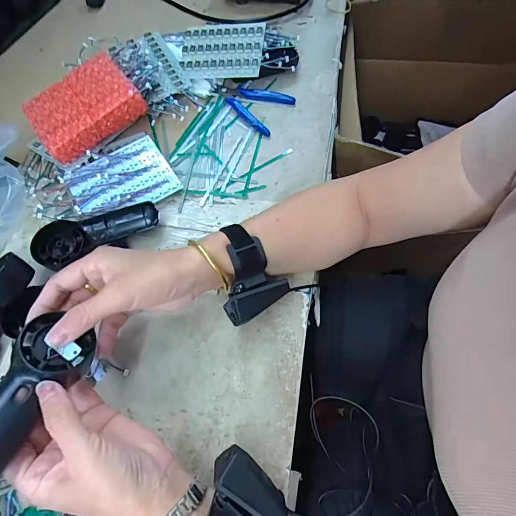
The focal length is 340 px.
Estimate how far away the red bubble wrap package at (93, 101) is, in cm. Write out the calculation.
Endpoints: (39, 141), (127, 78)
Real span ≈ 14.9 cm
Span in the image = √((127 − 39)² + (141 − 78)²) = 108 px
Distance from the camera = focal length × real span / span in the image = 340 × 14.9 / 108 = 46.9 cm
